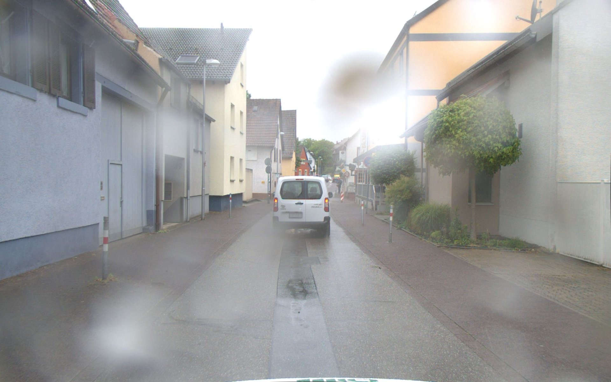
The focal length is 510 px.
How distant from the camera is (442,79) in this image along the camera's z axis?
2684cm

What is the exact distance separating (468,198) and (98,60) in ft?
36.6

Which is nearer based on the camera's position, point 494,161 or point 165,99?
point 494,161

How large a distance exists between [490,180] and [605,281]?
8012mm

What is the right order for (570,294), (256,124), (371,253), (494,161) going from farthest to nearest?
(256,124), (494,161), (371,253), (570,294)

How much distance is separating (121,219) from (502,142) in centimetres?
1004

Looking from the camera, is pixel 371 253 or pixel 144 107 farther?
pixel 144 107

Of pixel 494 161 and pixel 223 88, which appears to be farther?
pixel 223 88

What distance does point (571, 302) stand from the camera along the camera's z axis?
6.91 metres

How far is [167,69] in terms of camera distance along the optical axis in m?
16.7

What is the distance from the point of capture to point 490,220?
1611cm

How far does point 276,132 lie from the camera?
51.8m

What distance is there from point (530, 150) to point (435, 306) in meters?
8.91

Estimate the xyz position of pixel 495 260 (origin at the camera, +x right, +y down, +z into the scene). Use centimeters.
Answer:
(386, 143, 1069)

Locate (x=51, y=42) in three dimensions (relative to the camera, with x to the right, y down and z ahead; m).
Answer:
(-4.36, -2.33, 8.65)

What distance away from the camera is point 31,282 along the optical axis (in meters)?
7.63

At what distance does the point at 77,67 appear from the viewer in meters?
10.2

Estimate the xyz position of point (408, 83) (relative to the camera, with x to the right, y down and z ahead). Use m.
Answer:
(5.17, -5.28, 27.19)

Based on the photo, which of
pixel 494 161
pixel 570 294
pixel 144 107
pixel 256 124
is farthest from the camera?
pixel 256 124

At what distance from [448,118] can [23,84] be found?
9863 millimetres

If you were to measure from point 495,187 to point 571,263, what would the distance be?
5.69 meters

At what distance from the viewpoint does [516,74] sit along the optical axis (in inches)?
595

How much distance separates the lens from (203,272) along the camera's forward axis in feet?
29.4
